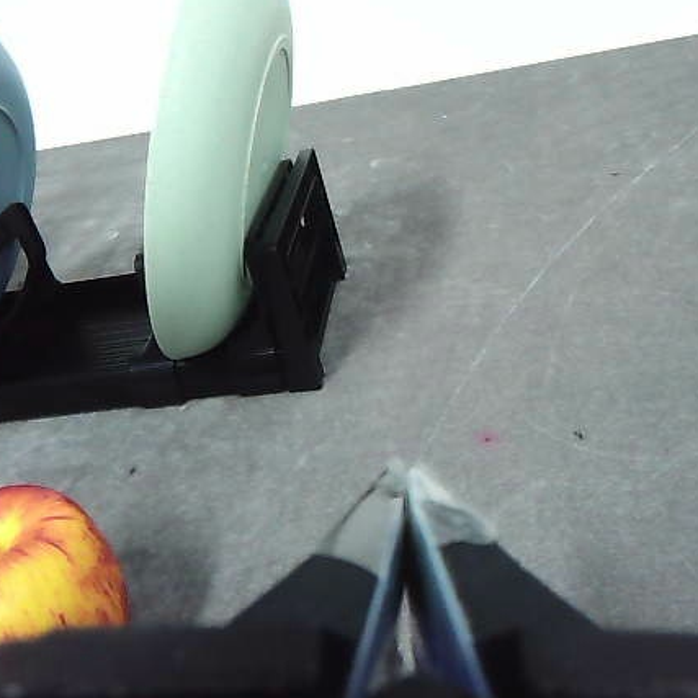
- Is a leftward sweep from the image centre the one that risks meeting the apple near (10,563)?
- Yes
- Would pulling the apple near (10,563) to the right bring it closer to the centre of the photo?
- Yes
